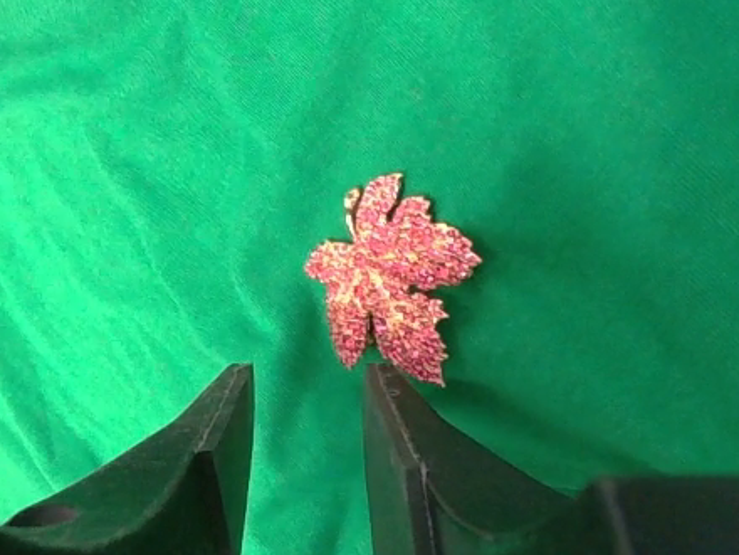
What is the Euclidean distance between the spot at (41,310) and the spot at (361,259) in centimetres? 14.3 centimeters.
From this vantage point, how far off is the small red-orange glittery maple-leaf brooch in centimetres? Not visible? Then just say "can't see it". 15.0 centimeters.
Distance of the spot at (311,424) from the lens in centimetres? 17.5 centimeters.
